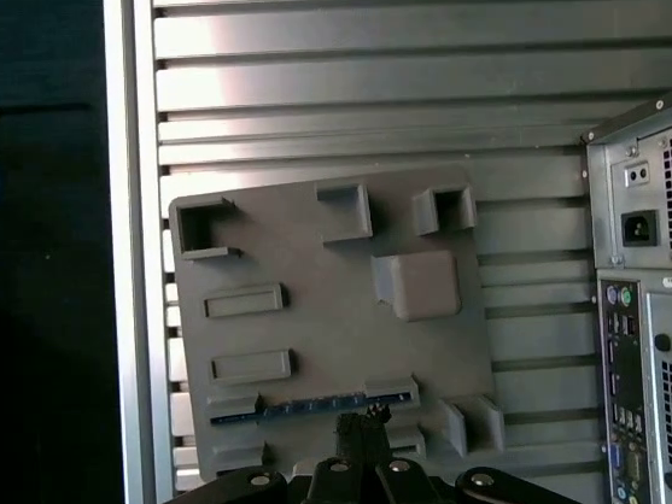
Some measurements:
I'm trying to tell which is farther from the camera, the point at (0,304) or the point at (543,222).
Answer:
point at (0,304)
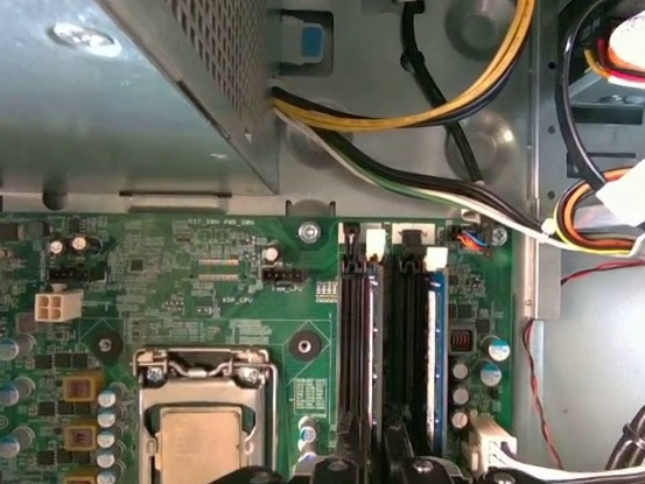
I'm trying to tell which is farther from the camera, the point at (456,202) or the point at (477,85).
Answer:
point at (456,202)
